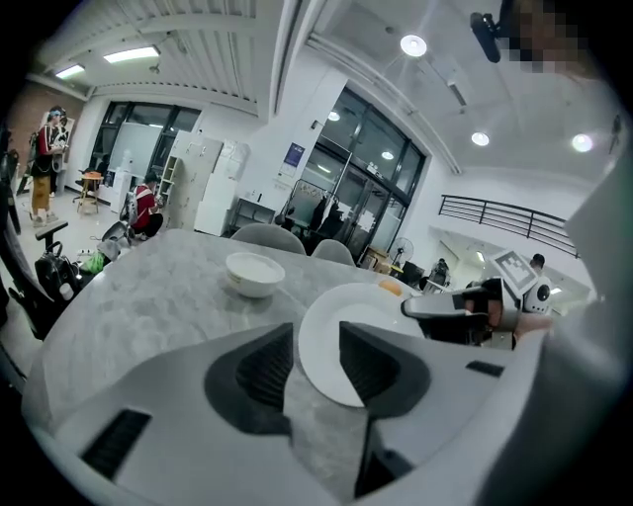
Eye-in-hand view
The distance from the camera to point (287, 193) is 9.6 ft.
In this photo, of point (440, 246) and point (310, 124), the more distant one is point (440, 246).
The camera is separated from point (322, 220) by 10.3 ft.
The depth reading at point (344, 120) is 10.0 ft.
